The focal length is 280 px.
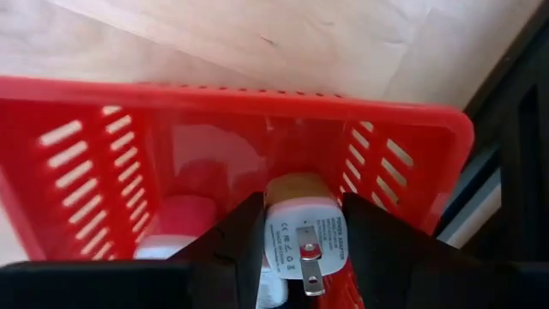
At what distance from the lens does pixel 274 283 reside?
118mm

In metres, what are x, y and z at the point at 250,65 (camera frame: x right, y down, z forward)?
(-0.010, -0.036, 0.110)

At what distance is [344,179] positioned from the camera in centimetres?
12.5

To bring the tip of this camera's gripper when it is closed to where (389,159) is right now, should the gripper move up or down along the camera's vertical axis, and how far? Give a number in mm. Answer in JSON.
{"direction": "up", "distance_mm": 18}

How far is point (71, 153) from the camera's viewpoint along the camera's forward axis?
0.086 metres

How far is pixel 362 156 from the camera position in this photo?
107 mm

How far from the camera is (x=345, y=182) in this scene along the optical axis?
0.126 meters

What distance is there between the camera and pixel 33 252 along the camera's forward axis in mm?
79

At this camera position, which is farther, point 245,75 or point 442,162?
point 245,75

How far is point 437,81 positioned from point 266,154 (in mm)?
78

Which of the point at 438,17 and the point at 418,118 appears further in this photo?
the point at 438,17

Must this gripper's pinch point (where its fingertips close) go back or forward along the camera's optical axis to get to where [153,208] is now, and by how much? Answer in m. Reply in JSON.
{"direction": "forward", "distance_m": 0.021}

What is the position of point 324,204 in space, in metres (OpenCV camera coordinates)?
(0.016, 0.016, 0.094)

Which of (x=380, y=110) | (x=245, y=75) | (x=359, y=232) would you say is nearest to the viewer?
(x=380, y=110)

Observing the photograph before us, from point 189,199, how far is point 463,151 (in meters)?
0.103

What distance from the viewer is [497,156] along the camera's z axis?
0.361 feet

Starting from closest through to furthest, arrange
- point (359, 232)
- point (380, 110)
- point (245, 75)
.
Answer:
point (380, 110), point (359, 232), point (245, 75)

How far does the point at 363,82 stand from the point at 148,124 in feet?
0.299

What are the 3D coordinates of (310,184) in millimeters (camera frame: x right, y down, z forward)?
(13, 11, 107)

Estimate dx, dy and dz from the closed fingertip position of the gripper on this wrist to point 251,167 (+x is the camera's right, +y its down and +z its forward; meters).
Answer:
(-0.022, -0.013, 0.020)

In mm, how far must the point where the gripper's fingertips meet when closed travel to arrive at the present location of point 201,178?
50

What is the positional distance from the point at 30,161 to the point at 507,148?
15.5 cm

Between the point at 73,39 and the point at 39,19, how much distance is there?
0.038 feet

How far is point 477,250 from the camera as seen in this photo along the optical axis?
14.3 centimetres

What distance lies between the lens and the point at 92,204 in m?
0.096

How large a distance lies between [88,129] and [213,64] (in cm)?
4.9

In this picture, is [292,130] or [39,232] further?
[292,130]
